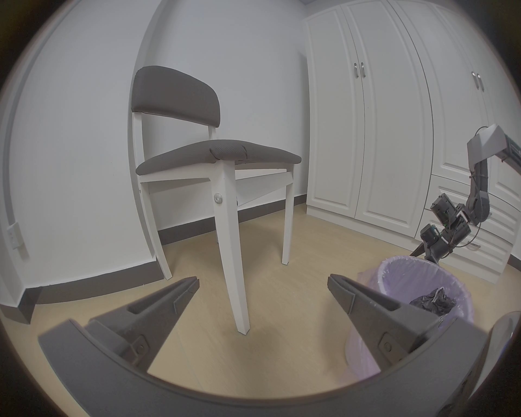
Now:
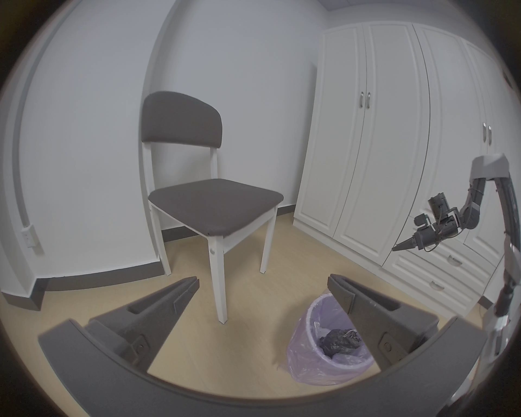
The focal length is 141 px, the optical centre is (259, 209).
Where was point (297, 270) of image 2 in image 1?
[325, 256]
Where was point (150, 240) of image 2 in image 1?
[142, 232]
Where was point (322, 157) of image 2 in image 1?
[327, 133]
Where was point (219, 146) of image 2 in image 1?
[218, 125]
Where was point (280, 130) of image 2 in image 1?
[279, 115]
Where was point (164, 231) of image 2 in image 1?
[161, 231]
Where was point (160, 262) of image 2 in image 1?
[157, 262]
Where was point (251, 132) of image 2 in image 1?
[249, 117]
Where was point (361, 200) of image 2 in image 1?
[378, 168]
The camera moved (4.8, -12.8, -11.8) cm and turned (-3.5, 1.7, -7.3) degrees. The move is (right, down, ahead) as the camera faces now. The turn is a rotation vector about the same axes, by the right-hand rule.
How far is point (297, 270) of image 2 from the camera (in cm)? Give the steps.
In image 1: (325, 256)
Lens distortion: too large to triangulate
Depth by eye ≈ 75.6 cm
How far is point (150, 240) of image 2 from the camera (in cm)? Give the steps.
In image 1: (142, 232)
Lens distortion: too large to triangulate
Depth by eye ≈ 50.2 cm
